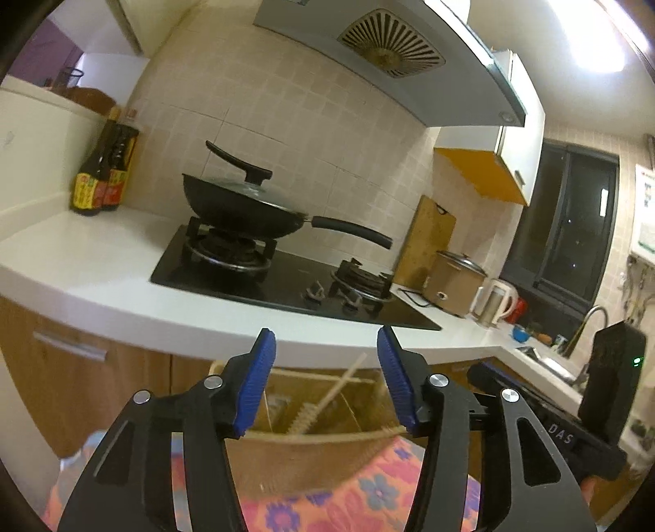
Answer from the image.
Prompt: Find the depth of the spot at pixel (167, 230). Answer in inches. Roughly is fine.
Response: 23 inches.

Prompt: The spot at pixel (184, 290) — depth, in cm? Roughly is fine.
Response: 34 centimetres.

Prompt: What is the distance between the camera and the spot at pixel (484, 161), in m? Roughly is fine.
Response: 0.89 metres.

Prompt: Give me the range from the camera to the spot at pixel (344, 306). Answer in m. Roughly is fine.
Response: 0.55 metres.

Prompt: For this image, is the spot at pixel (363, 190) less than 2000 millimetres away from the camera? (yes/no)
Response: Yes.

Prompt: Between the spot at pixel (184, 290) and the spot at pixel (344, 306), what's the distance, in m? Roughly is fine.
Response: 0.33 metres.

